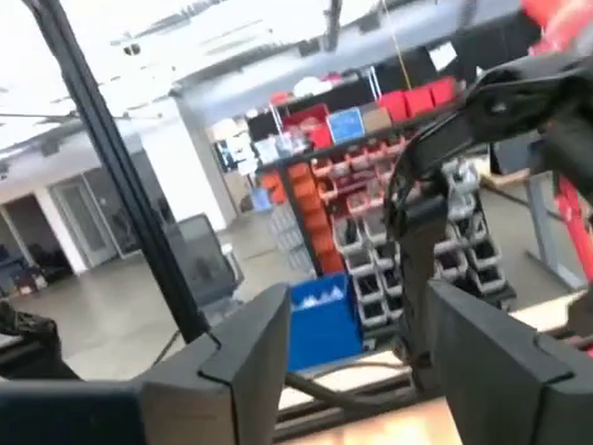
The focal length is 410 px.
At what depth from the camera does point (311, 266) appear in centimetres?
301.5

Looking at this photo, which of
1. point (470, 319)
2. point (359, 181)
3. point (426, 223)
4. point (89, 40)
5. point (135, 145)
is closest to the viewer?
point (470, 319)

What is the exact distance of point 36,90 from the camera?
4.177 meters

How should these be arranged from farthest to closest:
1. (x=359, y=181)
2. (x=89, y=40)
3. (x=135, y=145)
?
(x=135, y=145)
(x=89, y=40)
(x=359, y=181)

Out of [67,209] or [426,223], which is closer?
[426,223]

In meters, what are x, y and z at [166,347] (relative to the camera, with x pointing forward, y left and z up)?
(3.584, 1.111, -1.081)

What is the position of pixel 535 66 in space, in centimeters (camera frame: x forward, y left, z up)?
(29.8, -17.9, 11.6)

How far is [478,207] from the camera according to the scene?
234.5 cm

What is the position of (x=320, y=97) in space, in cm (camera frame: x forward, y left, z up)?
(446.5, -27.0, 135.4)

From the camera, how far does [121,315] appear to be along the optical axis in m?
4.886

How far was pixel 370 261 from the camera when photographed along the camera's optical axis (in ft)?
7.922

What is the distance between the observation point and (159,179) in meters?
5.316

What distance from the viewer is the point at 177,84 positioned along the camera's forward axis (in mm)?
5020

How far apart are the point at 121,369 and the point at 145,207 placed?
325.8 centimetres

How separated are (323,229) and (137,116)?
345.4cm

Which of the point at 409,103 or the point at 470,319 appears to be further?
the point at 409,103

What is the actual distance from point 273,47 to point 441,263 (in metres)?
3.494

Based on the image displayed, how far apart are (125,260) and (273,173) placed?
368.7cm

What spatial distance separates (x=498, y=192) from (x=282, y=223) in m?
2.684

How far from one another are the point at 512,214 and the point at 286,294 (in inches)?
167.43

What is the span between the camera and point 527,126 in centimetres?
30.0

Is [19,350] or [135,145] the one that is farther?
[135,145]

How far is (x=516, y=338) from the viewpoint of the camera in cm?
6.9
